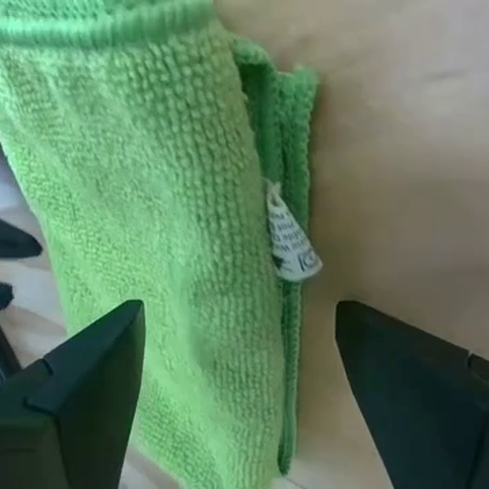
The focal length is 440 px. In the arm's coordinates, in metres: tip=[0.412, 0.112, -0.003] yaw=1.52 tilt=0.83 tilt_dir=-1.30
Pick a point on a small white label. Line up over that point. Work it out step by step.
Small white label: pixel (299, 264)
Where the gripper would land: (254, 318)
Gap right in the image: about 0.009 m
Gap up in the image: about 0.020 m
Image right, in the arm's axes = (cos(yaw), sin(yaw)) = (cos(1.52), sin(1.52)) = (0.051, 0.999)
Image up, in the arm's axes = (-sin(yaw), cos(yaw)) = (-0.999, 0.051)
Move = gap right * image right + gap up * image up = 0.009 * (0.051, 0.999) + 0.020 * (-0.999, 0.051) = (-0.020, 0.010) m
New position = tip + move = (0.412, 0.112) + (-0.020, 0.010) = (0.392, 0.122) m
Distance to move = sqrt((-0.020)^2 + 0.010^2) = 0.022 m
Lined up before moving (within 0.02 m)? 0.022 >= 0.02, so no
